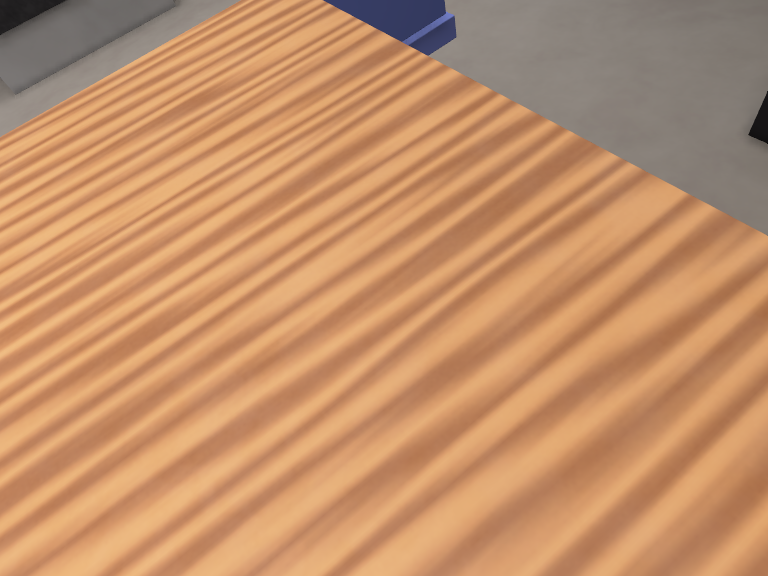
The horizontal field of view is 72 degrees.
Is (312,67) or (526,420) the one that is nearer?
(526,420)

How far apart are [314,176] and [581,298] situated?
27.3 centimetres

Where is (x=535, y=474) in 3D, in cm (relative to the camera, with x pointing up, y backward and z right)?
(-11.3, -32.1, 9.2)

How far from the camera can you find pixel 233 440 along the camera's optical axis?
374 millimetres

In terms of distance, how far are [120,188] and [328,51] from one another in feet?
0.939

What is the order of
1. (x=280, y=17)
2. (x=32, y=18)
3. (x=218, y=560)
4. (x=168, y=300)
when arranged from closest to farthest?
(x=218, y=560), (x=168, y=300), (x=280, y=17), (x=32, y=18)

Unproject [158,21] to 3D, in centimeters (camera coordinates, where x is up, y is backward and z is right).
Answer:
(135.7, -270.2, -114.8)

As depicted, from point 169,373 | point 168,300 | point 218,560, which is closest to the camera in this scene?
point 218,560

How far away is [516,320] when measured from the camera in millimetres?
382

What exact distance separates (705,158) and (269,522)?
1.613m

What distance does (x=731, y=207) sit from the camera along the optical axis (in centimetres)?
139.7

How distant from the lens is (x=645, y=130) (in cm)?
161.2

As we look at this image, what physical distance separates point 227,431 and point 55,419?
14.9 centimetres

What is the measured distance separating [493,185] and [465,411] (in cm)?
20.6

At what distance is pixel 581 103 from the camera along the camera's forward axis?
173.5 centimetres

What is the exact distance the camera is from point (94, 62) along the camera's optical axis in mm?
2590

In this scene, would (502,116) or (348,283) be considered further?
(502,116)

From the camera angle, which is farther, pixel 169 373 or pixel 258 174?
pixel 258 174

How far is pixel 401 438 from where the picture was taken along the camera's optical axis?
1.150ft

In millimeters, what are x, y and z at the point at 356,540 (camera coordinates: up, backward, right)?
(-153, -321, -17)

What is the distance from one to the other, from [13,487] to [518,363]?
0.376 m

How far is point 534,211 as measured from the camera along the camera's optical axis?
0.435 m

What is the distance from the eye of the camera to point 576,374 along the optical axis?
35.1 centimetres
